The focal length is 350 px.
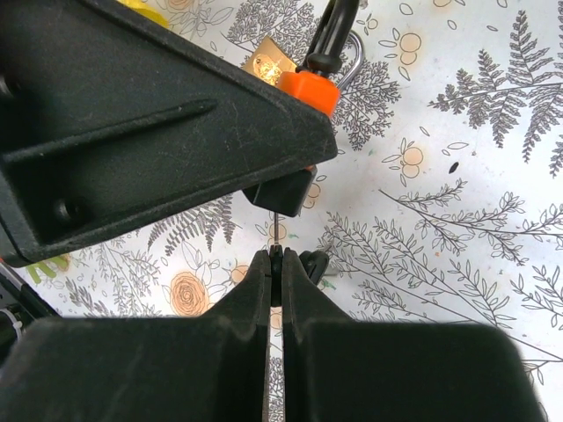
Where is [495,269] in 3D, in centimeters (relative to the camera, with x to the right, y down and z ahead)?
(10.6, 2.7, 16.9)

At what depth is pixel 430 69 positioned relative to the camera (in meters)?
0.18

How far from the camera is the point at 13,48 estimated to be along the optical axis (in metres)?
0.08

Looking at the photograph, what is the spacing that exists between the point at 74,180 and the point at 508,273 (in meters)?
0.18

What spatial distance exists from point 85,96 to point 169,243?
204mm

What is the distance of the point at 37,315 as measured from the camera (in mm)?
382

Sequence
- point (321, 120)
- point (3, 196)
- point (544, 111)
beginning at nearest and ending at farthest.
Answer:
point (3, 196), point (321, 120), point (544, 111)

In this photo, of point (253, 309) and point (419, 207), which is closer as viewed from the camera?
point (253, 309)

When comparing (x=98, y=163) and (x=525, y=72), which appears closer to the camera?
(x=98, y=163)

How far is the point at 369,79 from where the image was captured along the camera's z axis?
0.19 metres

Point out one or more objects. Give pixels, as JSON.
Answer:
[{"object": "key", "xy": [275, 230]}]

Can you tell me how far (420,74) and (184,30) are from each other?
0.18 m

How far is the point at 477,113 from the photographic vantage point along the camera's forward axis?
0.554 feet

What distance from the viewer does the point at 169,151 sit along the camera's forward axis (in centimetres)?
9.1

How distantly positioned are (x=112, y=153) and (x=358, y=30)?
0.535 ft

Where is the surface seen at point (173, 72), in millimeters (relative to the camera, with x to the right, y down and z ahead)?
(-27, -36, 86)

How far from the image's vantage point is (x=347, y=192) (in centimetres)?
20.3

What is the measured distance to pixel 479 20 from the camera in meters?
0.17
